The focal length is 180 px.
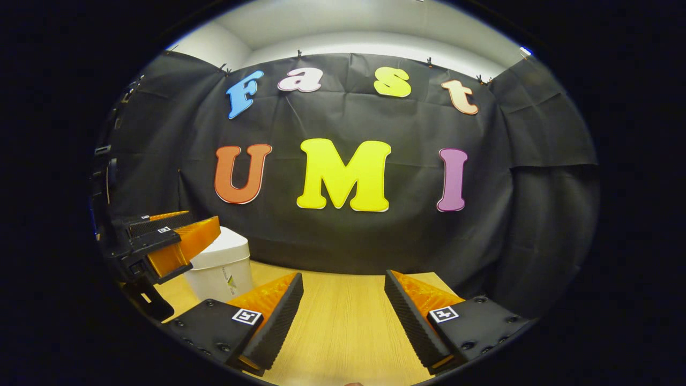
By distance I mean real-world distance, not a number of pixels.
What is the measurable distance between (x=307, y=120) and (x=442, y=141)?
631 millimetres

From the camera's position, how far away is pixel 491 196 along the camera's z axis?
65.5cm

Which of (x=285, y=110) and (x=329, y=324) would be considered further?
(x=285, y=110)

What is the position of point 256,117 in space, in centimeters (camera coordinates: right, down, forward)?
(-45.1, -47.8, 70.8)

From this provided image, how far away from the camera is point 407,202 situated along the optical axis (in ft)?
2.188

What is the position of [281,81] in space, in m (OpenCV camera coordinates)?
(-0.350, -0.741, 0.692)

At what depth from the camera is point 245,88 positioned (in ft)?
2.306

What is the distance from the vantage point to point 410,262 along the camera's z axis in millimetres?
706

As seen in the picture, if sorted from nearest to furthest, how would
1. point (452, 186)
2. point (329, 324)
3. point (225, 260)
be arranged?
point (225, 260) → point (329, 324) → point (452, 186)

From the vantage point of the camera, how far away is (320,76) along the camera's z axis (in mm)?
696

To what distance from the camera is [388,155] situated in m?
0.668

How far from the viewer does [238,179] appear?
71.0 cm

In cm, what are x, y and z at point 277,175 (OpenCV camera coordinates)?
(-28.5, -11.6, 68.7)

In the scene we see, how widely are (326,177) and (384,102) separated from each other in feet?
1.648

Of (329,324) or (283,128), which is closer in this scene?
(329,324)

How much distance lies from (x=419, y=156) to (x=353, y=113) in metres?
0.362

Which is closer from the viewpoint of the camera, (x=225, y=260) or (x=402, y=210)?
(x=225, y=260)

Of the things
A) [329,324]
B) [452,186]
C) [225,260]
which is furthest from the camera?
[452,186]

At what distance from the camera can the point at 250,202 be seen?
2.296 feet

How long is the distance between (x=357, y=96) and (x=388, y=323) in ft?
3.452

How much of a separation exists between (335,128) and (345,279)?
745 millimetres

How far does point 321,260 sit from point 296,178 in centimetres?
41.4

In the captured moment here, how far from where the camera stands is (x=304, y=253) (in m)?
0.698
